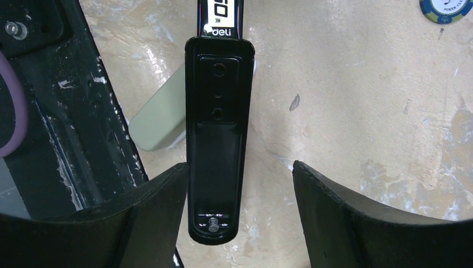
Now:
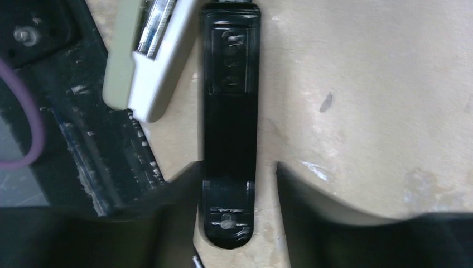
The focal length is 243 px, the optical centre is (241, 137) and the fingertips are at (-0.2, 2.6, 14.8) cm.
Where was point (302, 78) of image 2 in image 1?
[274, 80]
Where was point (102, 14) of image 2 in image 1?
[95, 16]
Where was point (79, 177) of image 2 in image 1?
[59, 170]
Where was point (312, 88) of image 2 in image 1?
[283, 89]
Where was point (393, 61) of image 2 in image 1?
[348, 69]
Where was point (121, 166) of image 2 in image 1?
[103, 159]
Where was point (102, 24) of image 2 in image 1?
[94, 25]
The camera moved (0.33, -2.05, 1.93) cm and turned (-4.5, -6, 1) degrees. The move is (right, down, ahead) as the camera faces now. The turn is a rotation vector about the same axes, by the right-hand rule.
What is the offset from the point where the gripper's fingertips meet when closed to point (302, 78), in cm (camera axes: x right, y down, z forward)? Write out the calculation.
Match in image 1: (274, 80)
Lens distortion: small
Corrected for the turn = (274, 80) rotated by (4.5, 6, -1) degrees = (300, 57)
Disparity in y = 57 − 78 = -21 px
Pixels from centre = 57 − 137 = -80 px
Depth = (focal length × move down − pixels from centre × move ahead) ÷ disparity = (243 × (-2.05) − (-80) × 1.93) ÷ (-21) = (-498.15 − (-154.4)) ÷ (-21) = -343.75 ÷ (-21) = 16.4 cm
Right of the camera = (x − centre x) × depth ÷ focal length = (302 − 241) × 16.4 ÷ 243 = 4.1 cm
Down from the camera = (y − centre y) × depth ÷ focal length = (78 − 137) × 16.4 ÷ 243 = -4.0 cm
Offset = (right, down, depth) − fingertips = (4.1, -4.0, 16.4) − (-0.2, 2.6, 14.8) = (4.3, -6.6, 1.6) cm
Between the fingers? no
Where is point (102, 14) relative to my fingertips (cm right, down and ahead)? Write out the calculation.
Match in image 1: (95, 16)
Lens distortion: small
Corrected for the turn = (95, 16) rotated by (4.5, 6, -1) degrees = (120, 1)
Disparity in x = 120 − 102 = 18 px
Pixels from centre = 120 − 241 = -121 px
Depth = (focal length × move right − pixels from centre × move ahead) ÷ disparity = (243 × 0.33 − (-121) × 1.93) ÷ 18 = (80.19 − (-233.53)) ÷ 18 = 313.72 ÷ 18 = 17.4 cm
Right of the camera = (x − centre x) × depth ÷ focal length = (102 − 241) × 17.4 ÷ 243 = -10.0 cm
Down from the camera = (y − centre y) × depth ÷ focal length = (14 − 137) × 17.4 ÷ 243 = -8.8 cm
Offset = (right, down, depth) − fingertips = (-10.0, -8.8, 17.4) − (-0.2, 2.6, 14.8) = (-9.8, -11.4, 2.6) cm
Between the fingers? no
